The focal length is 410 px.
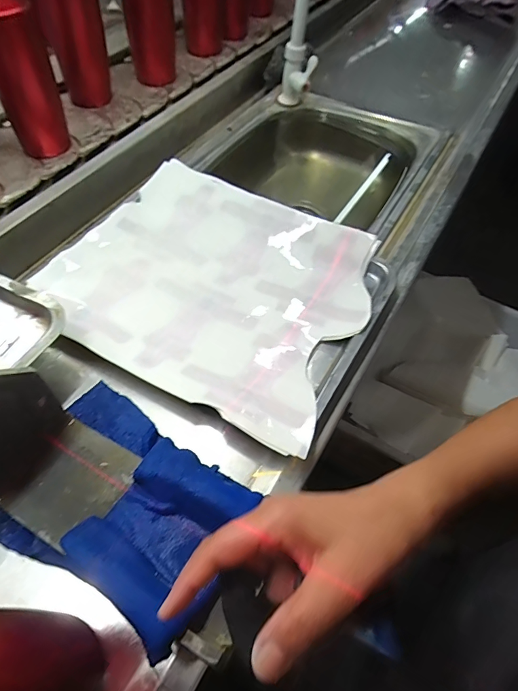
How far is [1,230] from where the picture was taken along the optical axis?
0.556 meters

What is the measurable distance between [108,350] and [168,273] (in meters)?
0.147

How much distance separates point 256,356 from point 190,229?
0.758 ft

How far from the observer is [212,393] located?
407 mm

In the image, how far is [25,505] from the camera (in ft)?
1.098

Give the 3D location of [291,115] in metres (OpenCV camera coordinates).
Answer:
(0.061, -0.442, 0.860)

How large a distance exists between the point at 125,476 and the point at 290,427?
157mm

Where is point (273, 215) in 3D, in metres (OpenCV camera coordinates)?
(0.018, -0.175, 0.589)

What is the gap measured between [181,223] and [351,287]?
0.828 ft

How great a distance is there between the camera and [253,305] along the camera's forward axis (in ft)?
1.662

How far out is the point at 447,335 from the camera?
1040 millimetres

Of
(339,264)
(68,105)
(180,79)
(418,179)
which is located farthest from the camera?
(180,79)

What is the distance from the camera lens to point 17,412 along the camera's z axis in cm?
31.8

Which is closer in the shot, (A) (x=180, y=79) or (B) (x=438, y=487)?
(B) (x=438, y=487)

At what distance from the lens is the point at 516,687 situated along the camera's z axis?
0.559 ft

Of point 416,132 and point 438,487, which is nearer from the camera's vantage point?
point 438,487

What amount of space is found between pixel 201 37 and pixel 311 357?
0.821 metres

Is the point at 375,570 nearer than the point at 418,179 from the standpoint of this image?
Yes

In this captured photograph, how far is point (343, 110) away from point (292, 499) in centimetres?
82.4

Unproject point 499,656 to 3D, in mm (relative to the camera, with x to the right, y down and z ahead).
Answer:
(114, 149, 189)

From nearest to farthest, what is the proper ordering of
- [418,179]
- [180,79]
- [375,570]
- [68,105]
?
1. [375,570]
2. [418,179]
3. [68,105]
4. [180,79]

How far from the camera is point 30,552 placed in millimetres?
316

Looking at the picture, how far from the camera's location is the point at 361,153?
0.890 meters
